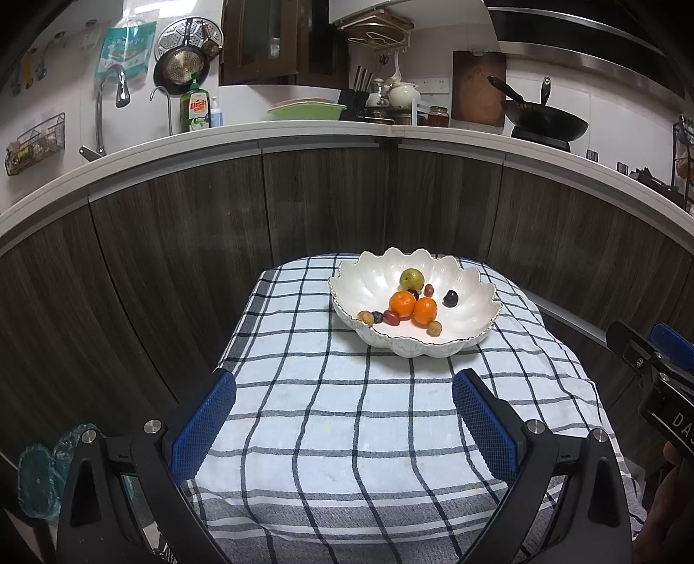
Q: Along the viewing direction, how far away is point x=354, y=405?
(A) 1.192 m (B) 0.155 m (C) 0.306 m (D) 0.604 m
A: (C)
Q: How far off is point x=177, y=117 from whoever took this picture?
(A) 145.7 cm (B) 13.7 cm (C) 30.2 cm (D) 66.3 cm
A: (D)
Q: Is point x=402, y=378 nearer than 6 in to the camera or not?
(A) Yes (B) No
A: (B)
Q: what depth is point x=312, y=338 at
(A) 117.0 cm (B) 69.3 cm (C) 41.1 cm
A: (C)
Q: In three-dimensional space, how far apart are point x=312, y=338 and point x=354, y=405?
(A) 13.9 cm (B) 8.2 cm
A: (A)
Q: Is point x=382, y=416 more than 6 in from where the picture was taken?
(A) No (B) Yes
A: (B)
